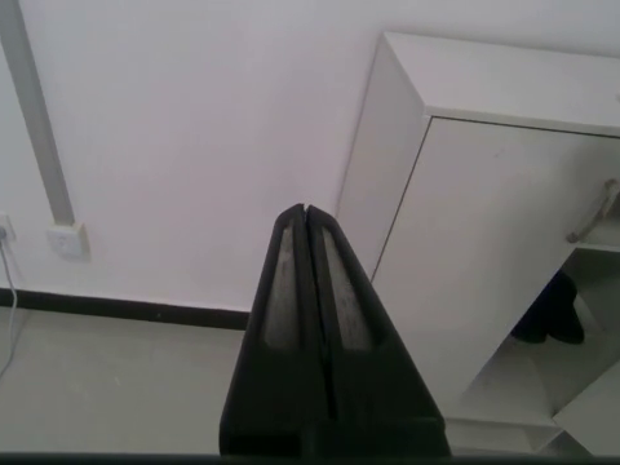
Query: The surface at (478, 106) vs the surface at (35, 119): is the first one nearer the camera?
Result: Yes.
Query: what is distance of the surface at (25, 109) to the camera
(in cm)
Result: 55.4 cm.
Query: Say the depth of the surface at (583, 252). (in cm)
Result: 73.3 cm.
